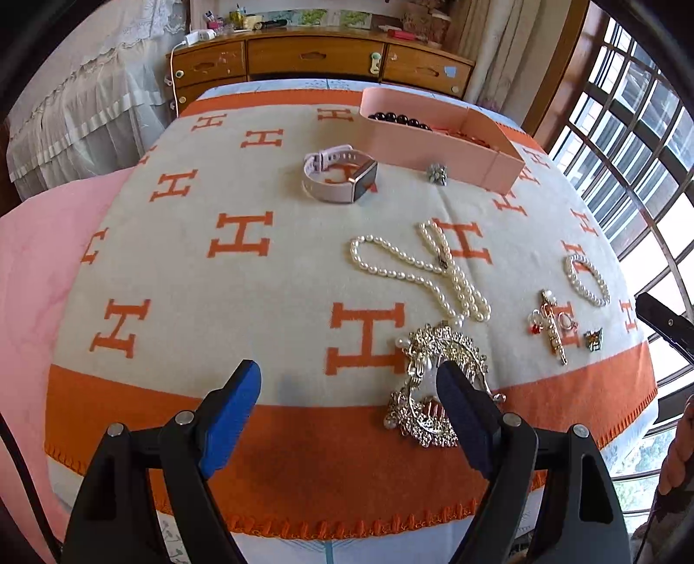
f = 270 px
<question>How far does the surface at 306,223 lie from the point of view of this shot?
1: 35 centimetres
2: 64 centimetres
3: 19 centimetres
4: 115 centimetres</question>
<answer>3</answer>
<question>Where along the depth axis is the surface at 458,113, counting from the camera?
1: 28 centimetres
2: 16 centimetres</question>
<answer>1</answer>
<question>Depth estimate for the surface at 254,354, please.
1: 14 centimetres
2: 4 centimetres
3: 28 centimetres
4: 7 centimetres</question>
<answer>1</answer>
<question>For this image, determine the depth of the surface at 119,282.
1: 15 centimetres
2: 7 centimetres</question>
<answer>1</answer>
<question>Compute the norm of the vector from the surface at 458,113 to the surface at 254,354.
1: 18 centimetres
2: 37 centimetres
3: 79 centimetres
4: 8 centimetres</question>
<answer>2</answer>
